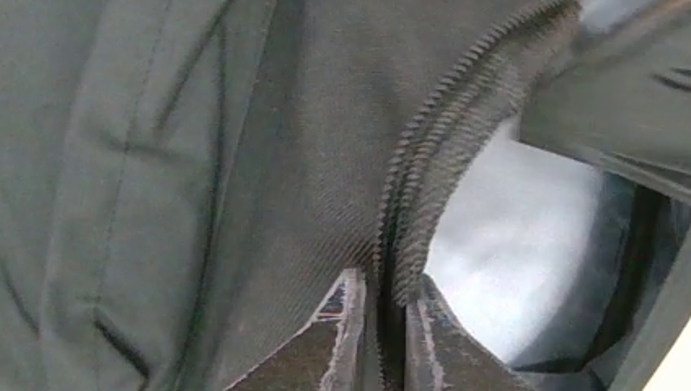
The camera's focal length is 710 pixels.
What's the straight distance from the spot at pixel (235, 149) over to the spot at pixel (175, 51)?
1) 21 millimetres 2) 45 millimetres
2
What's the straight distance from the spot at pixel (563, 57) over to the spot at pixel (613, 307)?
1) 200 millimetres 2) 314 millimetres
1
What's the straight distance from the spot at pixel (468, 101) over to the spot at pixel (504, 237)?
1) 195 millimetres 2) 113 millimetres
1
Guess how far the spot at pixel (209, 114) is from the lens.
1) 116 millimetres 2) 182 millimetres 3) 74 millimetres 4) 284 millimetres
4
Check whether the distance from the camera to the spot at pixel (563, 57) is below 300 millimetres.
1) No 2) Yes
2
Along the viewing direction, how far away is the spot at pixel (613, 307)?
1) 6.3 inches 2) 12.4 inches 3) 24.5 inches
2
